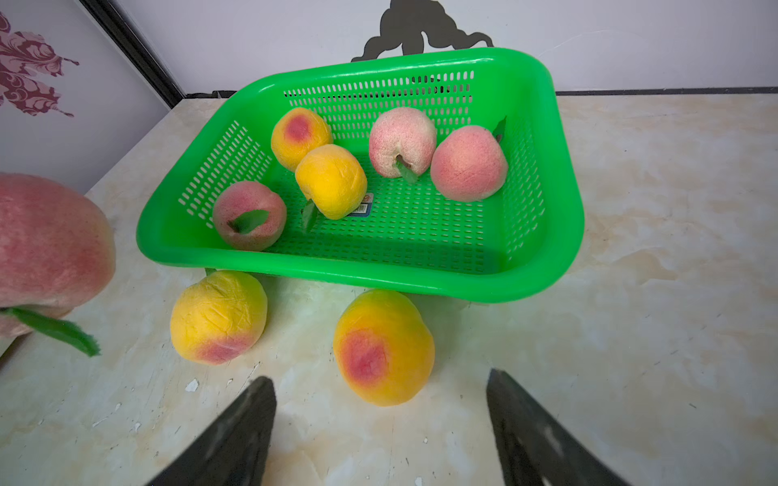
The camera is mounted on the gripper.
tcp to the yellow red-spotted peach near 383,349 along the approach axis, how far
Around 6.9 centimeters to go.

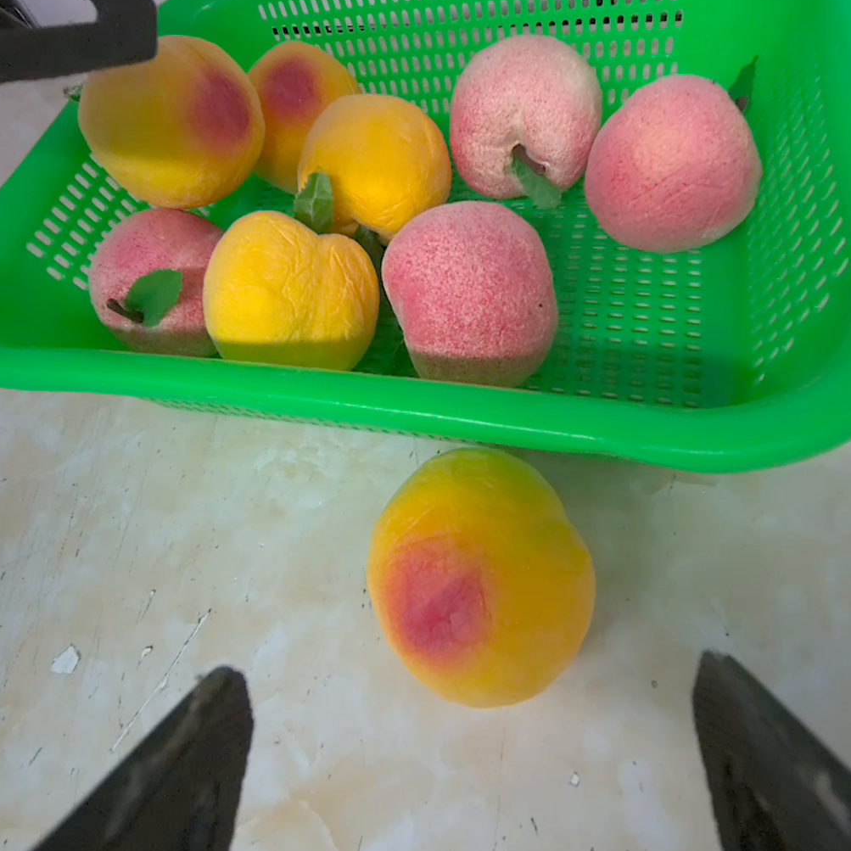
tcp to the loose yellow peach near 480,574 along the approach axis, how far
Around 6.4 centimeters to go.

